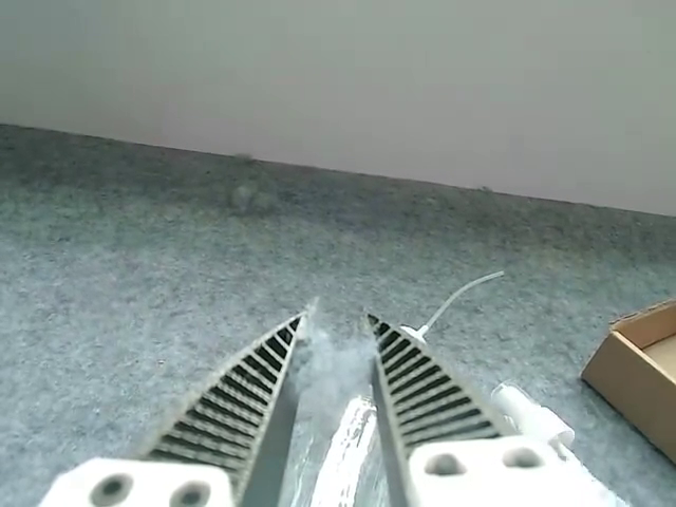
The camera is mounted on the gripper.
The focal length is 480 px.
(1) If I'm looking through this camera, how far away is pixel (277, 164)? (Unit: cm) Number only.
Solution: 46.1
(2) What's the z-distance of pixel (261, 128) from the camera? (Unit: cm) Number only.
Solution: 44.4
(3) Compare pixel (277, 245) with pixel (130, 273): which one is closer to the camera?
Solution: pixel (130, 273)
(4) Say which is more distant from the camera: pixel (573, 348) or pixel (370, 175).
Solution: pixel (370, 175)
